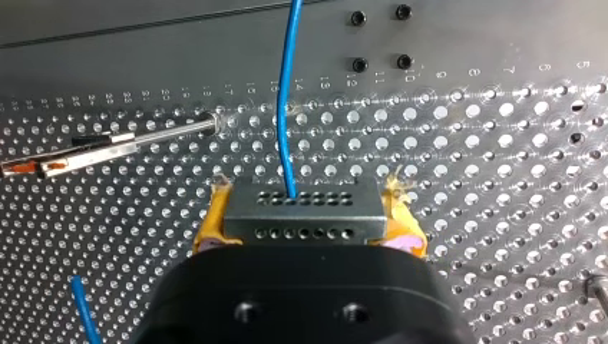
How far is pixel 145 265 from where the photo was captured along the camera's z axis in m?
0.421

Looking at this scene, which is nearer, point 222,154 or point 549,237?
point 549,237

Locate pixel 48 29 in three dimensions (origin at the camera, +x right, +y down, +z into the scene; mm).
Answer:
(-229, -133, 387)

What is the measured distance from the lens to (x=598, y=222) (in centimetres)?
27.4

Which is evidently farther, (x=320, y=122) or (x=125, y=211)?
(x=125, y=211)

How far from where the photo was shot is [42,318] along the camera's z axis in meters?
0.501

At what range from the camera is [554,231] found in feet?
0.936

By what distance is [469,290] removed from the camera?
31.5 centimetres

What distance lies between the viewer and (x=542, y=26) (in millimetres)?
258

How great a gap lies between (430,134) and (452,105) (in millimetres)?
23

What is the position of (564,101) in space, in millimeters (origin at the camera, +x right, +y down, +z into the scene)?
(160, -47, 264)

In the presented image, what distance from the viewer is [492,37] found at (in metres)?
0.268

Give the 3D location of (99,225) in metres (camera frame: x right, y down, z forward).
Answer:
(-0.202, 0.048, 0.429)

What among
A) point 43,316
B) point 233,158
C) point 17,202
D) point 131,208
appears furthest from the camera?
point 43,316

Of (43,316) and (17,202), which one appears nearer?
(17,202)

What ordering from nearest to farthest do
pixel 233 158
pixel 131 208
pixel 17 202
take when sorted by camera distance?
pixel 233 158 < pixel 131 208 < pixel 17 202

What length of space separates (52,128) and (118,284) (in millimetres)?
169

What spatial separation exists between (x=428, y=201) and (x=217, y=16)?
210 mm

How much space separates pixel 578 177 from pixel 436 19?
0.134 metres

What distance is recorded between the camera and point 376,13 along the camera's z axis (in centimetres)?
28.8

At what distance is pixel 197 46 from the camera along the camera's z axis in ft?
1.117

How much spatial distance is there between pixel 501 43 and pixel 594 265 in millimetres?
157

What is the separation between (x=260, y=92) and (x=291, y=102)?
0.088 feet
